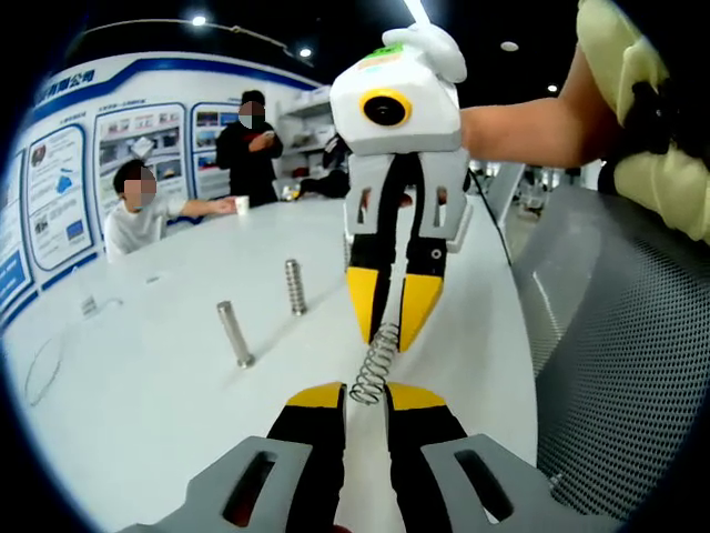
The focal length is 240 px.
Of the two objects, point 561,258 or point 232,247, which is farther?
point 232,247

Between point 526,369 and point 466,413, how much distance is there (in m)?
0.070

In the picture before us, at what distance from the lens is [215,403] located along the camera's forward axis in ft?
0.423

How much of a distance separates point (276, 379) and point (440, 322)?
15.5 cm

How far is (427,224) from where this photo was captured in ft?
0.420

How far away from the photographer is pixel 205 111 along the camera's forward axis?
1.514 m

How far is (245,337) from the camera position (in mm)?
203

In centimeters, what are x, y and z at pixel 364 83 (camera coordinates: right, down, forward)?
(0.2, -9.3, 8.9)

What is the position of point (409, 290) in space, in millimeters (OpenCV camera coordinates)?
(27, 10, 127)

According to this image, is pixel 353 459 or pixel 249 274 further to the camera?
pixel 249 274

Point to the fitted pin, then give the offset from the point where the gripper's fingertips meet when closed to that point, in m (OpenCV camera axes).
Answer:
[295, 287], offset (-0.068, -0.044, 0.111)

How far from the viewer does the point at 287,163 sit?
272.0 centimetres

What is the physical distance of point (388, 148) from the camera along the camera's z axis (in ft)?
0.444

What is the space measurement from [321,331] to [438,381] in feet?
0.375

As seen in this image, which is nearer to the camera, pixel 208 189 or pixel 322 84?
pixel 208 189

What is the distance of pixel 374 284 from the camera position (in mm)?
136

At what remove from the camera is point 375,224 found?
0.142m

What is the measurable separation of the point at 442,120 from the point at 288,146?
10.354 feet
